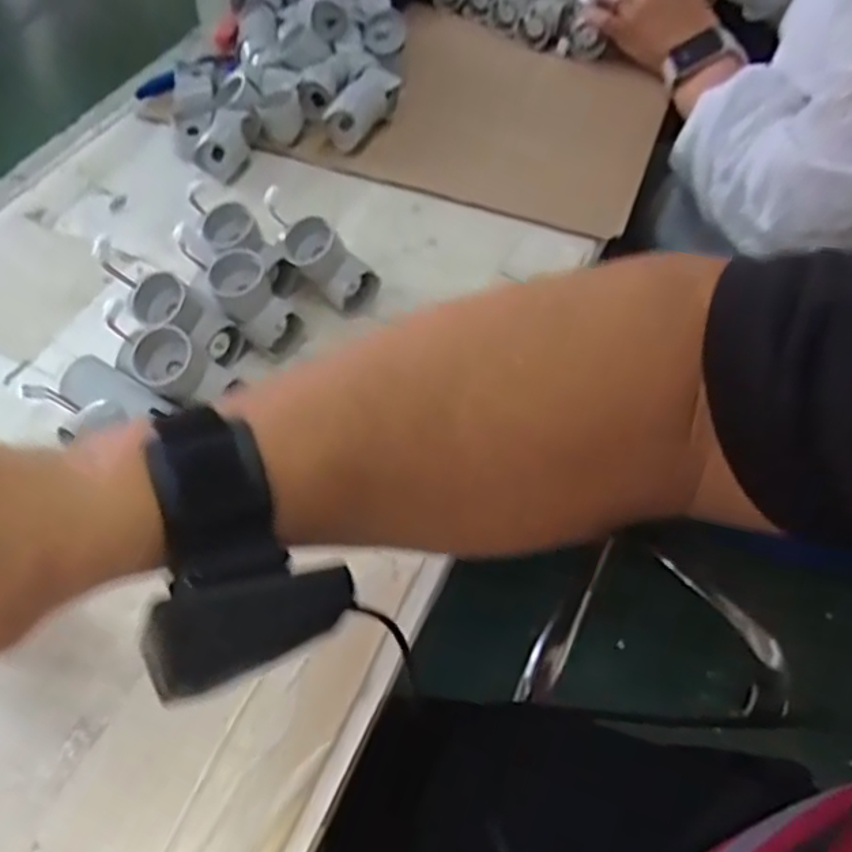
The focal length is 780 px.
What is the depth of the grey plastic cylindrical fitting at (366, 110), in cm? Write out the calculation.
Opposite edges: (394, 73), (330, 140)
Physical size ~ 7.6 cm
Size in pixels = sqrt((394 - 330)**2 + (140 - 73)**2) = 93 px
Distance from the camera = focal length * physical size / size in pixels = 780 * 7.6 / 93 = 63.7 cm
